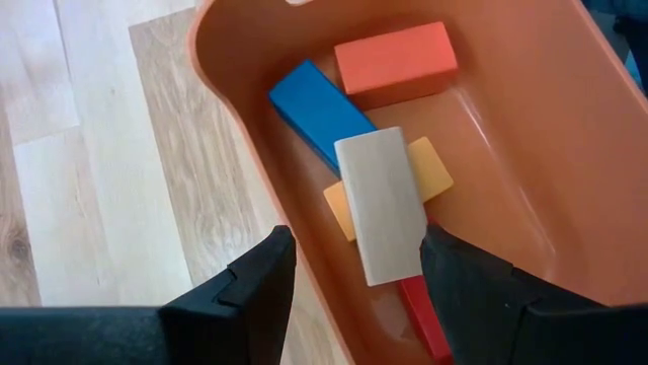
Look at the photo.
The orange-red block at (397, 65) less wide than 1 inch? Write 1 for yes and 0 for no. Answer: 0
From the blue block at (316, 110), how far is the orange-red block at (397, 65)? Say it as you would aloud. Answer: Two inches.
